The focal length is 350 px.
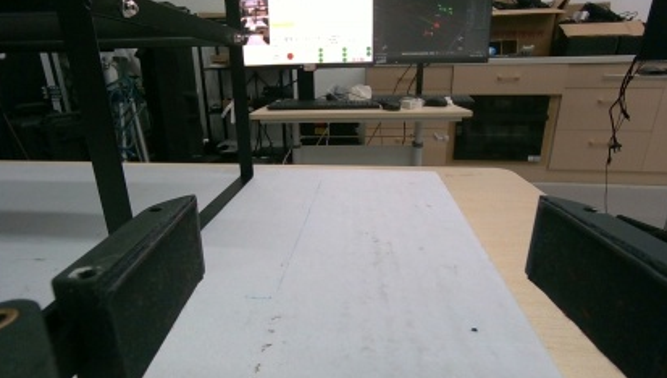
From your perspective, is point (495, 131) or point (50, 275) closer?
point (50, 275)

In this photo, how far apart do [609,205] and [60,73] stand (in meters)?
3.548

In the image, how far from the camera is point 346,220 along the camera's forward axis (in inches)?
10.70

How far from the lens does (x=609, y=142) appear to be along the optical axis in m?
2.280

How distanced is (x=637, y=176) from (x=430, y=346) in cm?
293.8

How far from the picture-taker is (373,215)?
0.280m

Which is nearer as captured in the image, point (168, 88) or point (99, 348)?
point (99, 348)

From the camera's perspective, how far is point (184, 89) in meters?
2.335

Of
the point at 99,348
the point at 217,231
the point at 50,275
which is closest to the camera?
the point at 99,348

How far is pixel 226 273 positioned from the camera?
0.668 feet

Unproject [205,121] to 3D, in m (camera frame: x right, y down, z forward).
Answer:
(-1.082, -0.569, 2.963)

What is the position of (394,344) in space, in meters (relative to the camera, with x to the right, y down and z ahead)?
(0.026, 0.066, 0.149)

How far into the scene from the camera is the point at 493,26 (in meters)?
2.424

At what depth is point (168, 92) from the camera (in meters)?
2.275

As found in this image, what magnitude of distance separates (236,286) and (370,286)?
0.239ft

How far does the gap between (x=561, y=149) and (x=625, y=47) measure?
69.3 centimetres

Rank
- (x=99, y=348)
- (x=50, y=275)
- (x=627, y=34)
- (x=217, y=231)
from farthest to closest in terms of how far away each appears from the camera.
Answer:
(x=627, y=34), (x=217, y=231), (x=50, y=275), (x=99, y=348)

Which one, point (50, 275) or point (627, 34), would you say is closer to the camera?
point (50, 275)

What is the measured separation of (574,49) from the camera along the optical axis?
2.192 m

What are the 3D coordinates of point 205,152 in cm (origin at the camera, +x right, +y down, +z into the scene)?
(-105.9, -30.2, 290.1)

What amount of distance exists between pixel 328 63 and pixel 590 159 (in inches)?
77.59

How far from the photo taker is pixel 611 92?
7.166 feet

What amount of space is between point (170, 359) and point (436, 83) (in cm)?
238.7
